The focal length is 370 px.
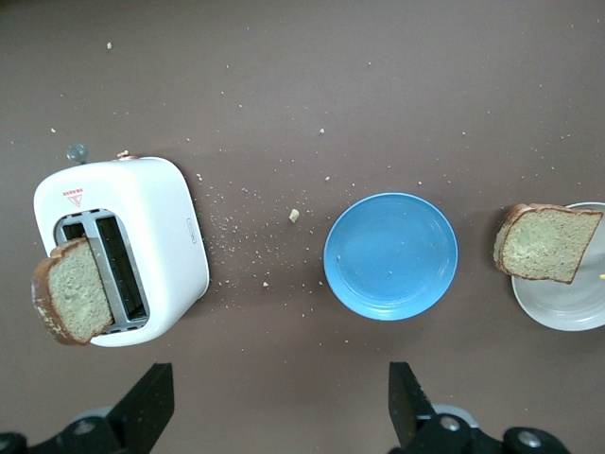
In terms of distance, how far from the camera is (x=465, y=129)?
0.52 meters

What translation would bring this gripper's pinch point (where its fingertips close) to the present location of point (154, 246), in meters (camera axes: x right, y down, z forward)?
(-0.165, -0.045, 0.261)

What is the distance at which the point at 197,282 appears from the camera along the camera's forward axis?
1.733 ft

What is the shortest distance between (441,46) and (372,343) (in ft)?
1.49

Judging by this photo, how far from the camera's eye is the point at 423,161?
0.53 meters

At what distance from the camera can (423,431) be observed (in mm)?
100

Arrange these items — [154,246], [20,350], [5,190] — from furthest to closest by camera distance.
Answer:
[20,350], [5,190], [154,246]

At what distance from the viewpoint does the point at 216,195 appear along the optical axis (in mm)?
559

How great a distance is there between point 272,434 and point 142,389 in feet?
1.98

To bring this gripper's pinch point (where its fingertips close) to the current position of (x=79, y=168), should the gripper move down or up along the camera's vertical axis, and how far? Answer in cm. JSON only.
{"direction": "up", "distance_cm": 13.2}

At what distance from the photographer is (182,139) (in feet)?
1.78

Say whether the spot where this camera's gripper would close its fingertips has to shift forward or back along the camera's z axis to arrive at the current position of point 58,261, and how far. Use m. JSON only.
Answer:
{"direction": "forward", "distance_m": 0.210}

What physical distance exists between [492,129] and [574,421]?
50.4 centimetres

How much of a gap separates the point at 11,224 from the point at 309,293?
1.624 ft

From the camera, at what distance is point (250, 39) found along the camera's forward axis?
1.672 feet

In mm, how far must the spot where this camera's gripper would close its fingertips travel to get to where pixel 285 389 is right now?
507

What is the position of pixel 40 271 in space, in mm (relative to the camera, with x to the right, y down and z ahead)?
(-263, 40, 360)

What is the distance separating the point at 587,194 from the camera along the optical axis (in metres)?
0.53

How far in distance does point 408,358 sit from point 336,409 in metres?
0.15

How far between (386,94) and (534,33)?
0.21 meters

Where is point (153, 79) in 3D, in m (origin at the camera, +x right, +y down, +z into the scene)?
(-0.221, -0.220, 0.528)

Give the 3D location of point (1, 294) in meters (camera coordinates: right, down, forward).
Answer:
(-0.517, 0.108, 0.617)

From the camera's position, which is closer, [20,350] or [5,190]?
[5,190]

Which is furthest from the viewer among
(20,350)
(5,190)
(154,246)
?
(20,350)

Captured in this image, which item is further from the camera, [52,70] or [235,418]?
[235,418]

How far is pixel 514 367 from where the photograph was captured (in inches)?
23.31

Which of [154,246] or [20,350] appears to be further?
[20,350]
